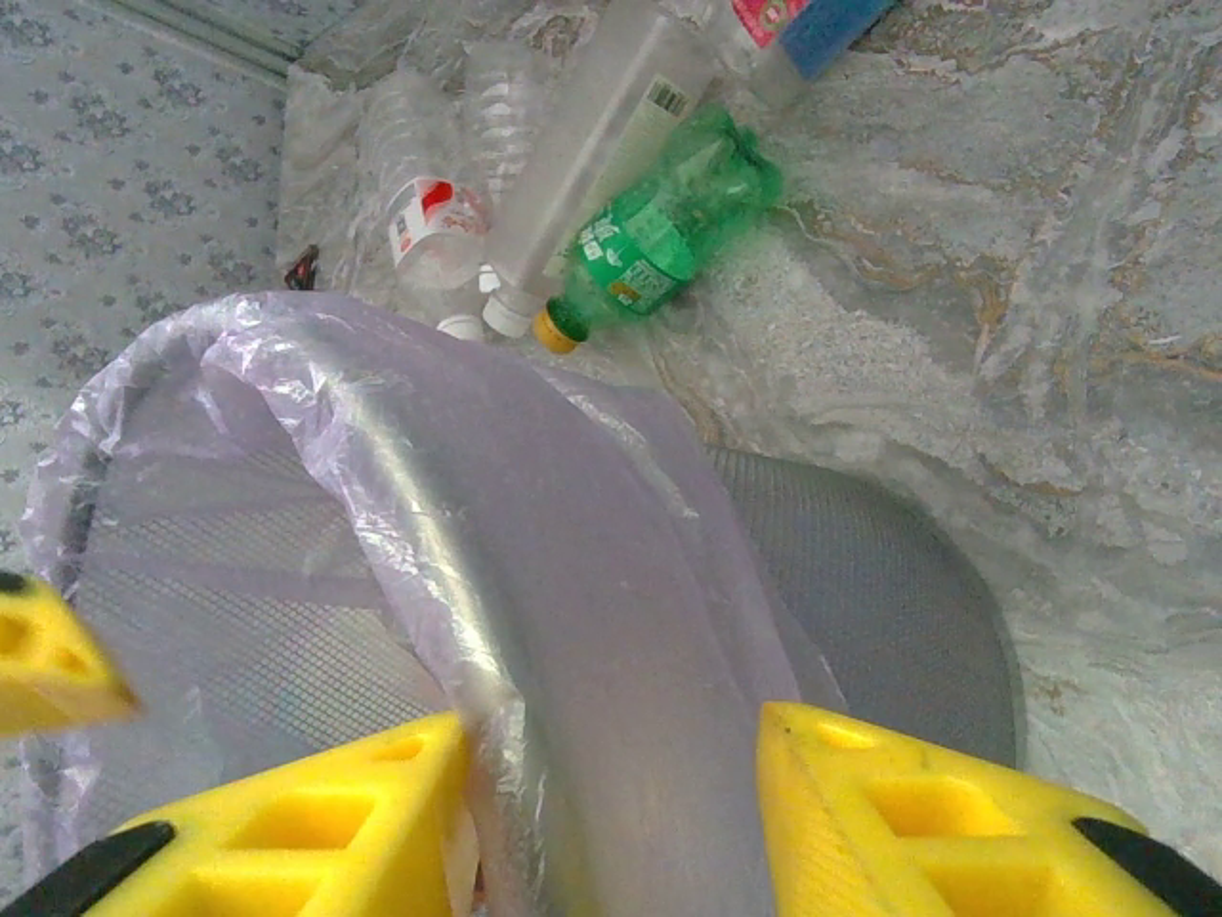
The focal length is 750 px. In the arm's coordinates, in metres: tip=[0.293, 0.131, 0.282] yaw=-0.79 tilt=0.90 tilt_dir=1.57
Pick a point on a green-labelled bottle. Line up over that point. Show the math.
Green-labelled bottle: at (711, 186)
Spot straight below the gripper: (621, 741)
Error right in the picture ≈ -0.125 m (measured parallel to the ground, though from here the point appears right of the landing spot)
Error up in the picture ≈ 0.203 m
Picture right, in the arm's axes = (cos(yaw), sin(yaw)) = (cos(-0.79), sin(-0.79)) = (0.704, -0.710)
Picture up, in the arm's axes = (-sin(yaw), cos(yaw)) = (0.710, 0.704)
Move = error right * picture right + error up * picture up = -0.125 * (0.704, -0.710) + 0.203 * (0.710, 0.704) = (0.056, 0.232) m
Target = tip + move = (0.293, 0.131) + (0.056, 0.232) = (0.349, 0.363) m
Distance to move = sqrt(0.056^2 + 0.232^2) = 0.239 m
Lined up before moving (within 0.02 m)? 0.239 >= 0.02, so no
